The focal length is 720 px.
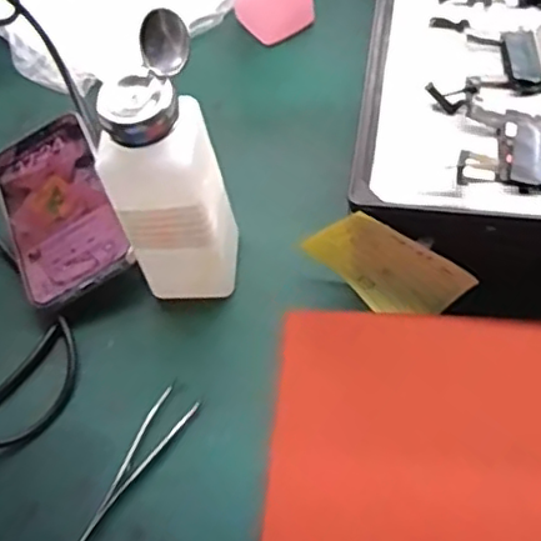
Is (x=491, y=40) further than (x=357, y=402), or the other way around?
(x=491, y=40)

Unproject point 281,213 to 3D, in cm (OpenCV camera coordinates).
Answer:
(0.8, -4.1, 51.9)

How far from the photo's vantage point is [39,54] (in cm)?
60.6

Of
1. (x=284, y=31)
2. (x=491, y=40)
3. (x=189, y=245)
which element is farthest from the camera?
(x=284, y=31)

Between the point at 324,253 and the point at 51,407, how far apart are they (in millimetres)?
194

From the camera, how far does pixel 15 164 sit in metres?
0.554

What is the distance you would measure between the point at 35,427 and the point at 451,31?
0.378 metres

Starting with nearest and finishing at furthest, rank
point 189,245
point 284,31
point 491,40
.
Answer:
point 189,245 < point 491,40 < point 284,31

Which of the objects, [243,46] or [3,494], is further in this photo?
[243,46]

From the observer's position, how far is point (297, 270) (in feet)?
1.605

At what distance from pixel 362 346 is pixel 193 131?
172 mm

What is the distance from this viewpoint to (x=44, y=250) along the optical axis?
0.497m

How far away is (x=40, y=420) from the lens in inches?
18.06

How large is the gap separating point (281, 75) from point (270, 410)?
0.288 metres

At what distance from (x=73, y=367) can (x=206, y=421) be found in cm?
9.6

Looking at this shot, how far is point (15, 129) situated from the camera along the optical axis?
57.8 cm

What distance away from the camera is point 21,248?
1.656ft

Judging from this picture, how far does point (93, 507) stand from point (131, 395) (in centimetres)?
6.6

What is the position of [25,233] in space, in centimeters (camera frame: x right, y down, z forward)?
(-17.0, -2.7, 51.1)

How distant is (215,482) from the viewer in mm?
426

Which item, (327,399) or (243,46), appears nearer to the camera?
(327,399)

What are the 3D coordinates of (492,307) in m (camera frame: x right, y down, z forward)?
(0.140, 0.024, 0.454)

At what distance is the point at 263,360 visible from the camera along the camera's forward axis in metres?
0.458
